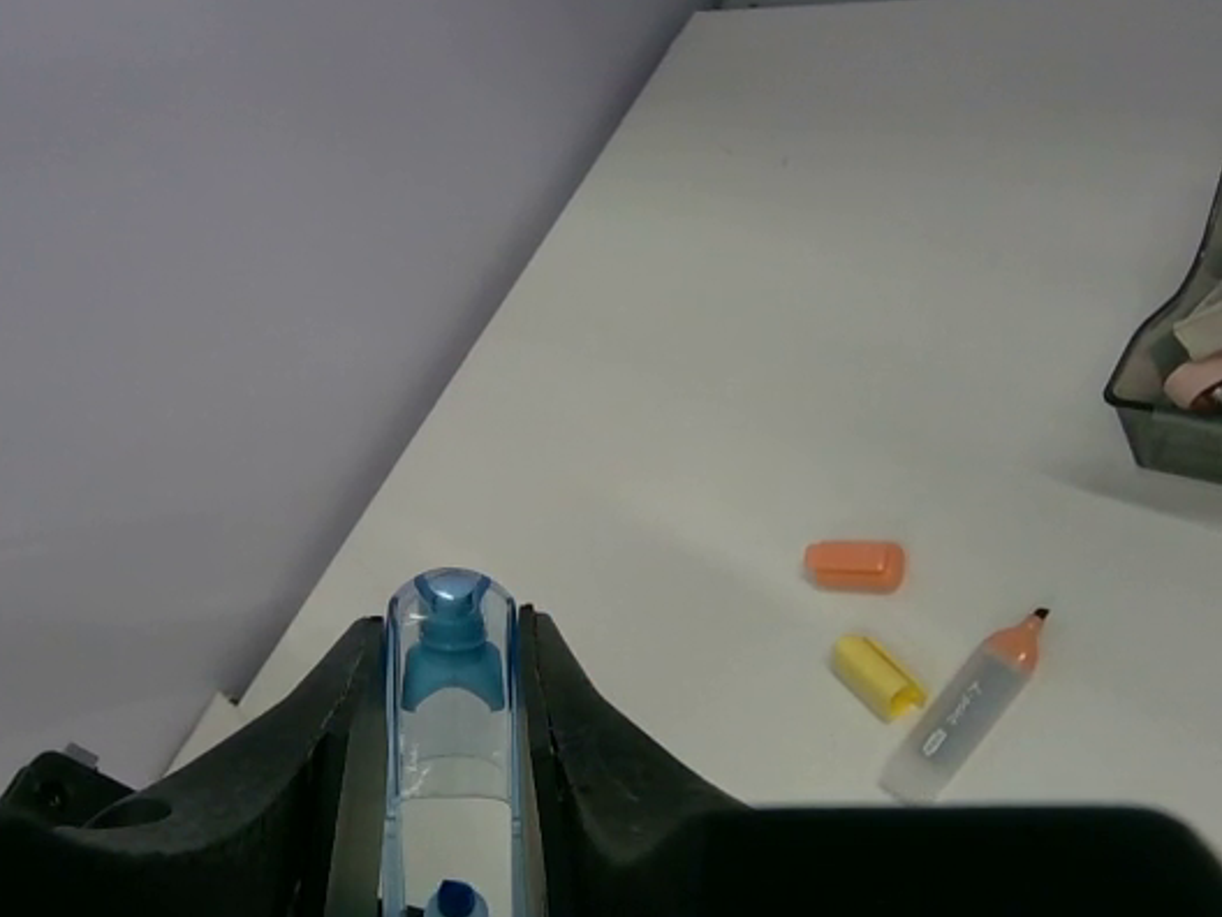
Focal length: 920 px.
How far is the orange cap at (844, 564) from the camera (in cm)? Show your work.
True size: about 4.5 cm
Opposite edges: (806, 563), (903, 568)
Apparent size = sqrt((903 - 806)^2 + (568 - 563)^2) = 97 px
Distance = focal length * true size / apparent size = 920 * 4.5 / 97 = 42.7 cm
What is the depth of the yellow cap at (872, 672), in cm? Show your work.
True size: about 4.3 cm
Opposite edges: (839, 639), (909, 710)
Apparent size = sqrt((909 - 839)^2 + (710 - 639)^2) = 100 px
Distance = focal length * true size / apparent size = 920 * 4.3 / 100 = 39.6 cm
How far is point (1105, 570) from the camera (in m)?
0.393
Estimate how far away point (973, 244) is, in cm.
50.0
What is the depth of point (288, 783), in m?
0.081
